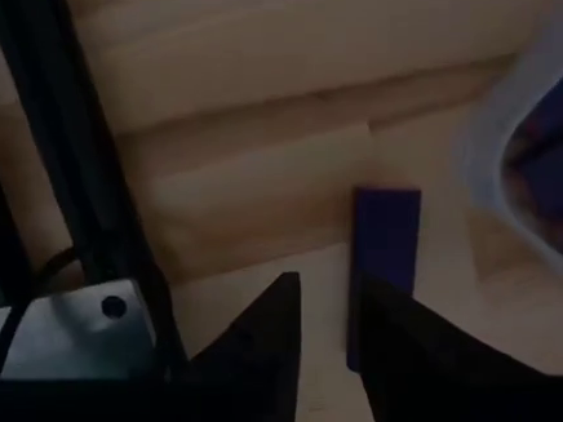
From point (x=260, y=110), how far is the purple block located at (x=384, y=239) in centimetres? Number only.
6.9
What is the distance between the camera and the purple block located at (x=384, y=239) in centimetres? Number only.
15.9
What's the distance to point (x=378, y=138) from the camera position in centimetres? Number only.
16.4
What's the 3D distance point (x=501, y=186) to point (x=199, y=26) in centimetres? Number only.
13.3
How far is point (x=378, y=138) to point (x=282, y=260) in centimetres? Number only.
6.3
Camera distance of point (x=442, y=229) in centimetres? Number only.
16.9
